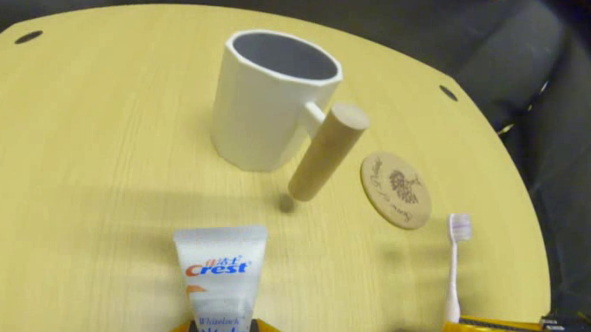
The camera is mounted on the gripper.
Distance of the spot at pixel <157, 218> relative to the spot at pixel <47, 263>? Answer in a sentence. -> Measured in 3D, the distance from the spot at pixel <47, 263> to the spot at pixel <157, 218> is 9.4 cm.
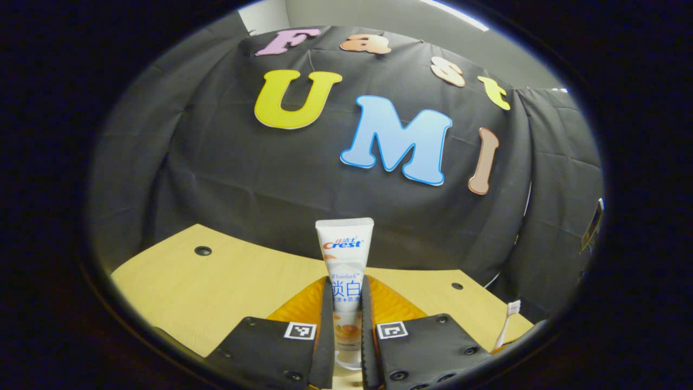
Distance of the spot at pixel <413, 147> relative to the spot at pixel <313, 70>? Answer in a sentence. -> Measured in 3D, the distance from the spot at pixel <313, 70> to the spot at pixel <413, 147> is 53.1 cm.
